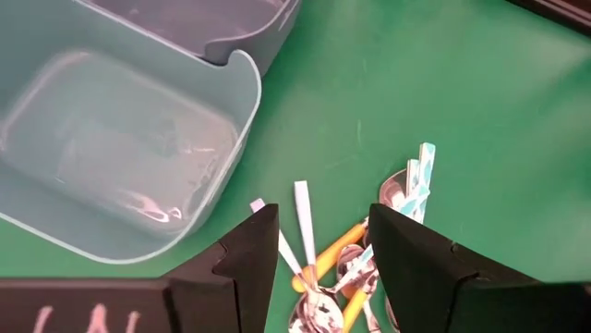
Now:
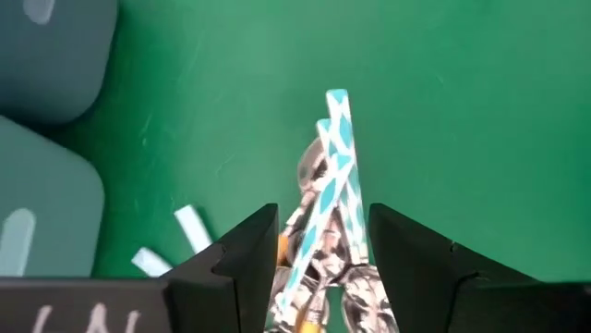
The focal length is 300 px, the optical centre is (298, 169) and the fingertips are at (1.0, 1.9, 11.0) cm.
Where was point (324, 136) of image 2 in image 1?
[412, 170]
